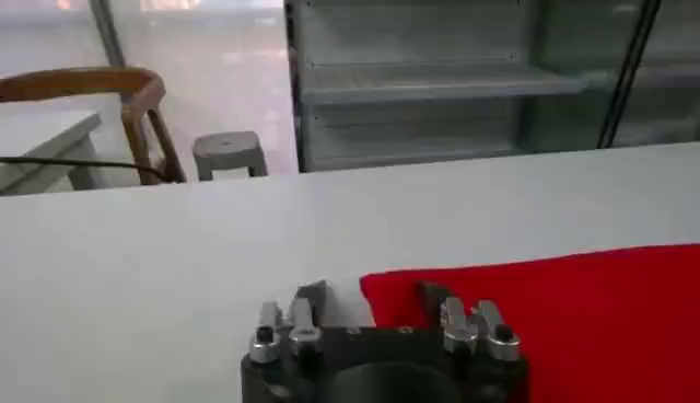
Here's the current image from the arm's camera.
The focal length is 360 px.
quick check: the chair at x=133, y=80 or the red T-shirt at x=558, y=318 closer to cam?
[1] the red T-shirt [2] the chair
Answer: [1]
